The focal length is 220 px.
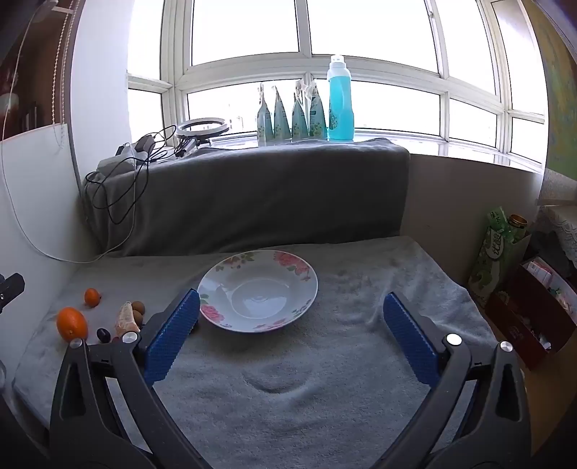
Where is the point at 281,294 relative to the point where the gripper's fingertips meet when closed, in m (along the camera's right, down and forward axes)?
(-0.013, 0.064, 0.196)

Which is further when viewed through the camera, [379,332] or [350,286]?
[350,286]

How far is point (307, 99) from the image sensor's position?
696 millimetres

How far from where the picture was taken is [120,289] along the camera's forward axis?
1.096 ft

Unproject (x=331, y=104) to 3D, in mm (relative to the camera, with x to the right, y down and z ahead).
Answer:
(141, -414, 653)

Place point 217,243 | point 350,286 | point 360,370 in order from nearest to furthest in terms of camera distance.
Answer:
1. point 360,370
2. point 350,286
3. point 217,243

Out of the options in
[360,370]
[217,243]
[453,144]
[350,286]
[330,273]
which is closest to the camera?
[360,370]

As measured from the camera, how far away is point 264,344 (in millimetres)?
247

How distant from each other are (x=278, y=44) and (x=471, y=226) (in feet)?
3.850

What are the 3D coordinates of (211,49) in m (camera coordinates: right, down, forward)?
(-0.420, -0.948, 0.846)

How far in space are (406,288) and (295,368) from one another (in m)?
0.210

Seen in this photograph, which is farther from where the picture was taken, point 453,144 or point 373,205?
point 453,144

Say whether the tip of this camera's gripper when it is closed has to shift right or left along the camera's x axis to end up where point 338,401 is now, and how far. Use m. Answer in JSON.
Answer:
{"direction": "right", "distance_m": 0.048}

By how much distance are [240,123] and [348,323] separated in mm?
1098

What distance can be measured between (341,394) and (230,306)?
0.197m

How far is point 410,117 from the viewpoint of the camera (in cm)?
106.5

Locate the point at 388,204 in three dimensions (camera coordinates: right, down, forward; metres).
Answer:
(0.209, -0.049, 0.438)

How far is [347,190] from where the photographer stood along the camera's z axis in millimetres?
428

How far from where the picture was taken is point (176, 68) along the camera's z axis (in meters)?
0.842

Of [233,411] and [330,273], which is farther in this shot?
[330,273]

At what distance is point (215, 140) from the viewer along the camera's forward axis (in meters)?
0.989

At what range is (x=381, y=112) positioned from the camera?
1.065 meters

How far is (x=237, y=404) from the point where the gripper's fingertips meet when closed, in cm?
16.1

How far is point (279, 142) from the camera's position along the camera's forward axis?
0.748 metres

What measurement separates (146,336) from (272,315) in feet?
0.774

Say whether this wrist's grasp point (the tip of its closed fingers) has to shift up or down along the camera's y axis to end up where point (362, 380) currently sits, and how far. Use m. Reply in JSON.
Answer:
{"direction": "down", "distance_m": 0.127}

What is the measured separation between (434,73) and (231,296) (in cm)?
157.1
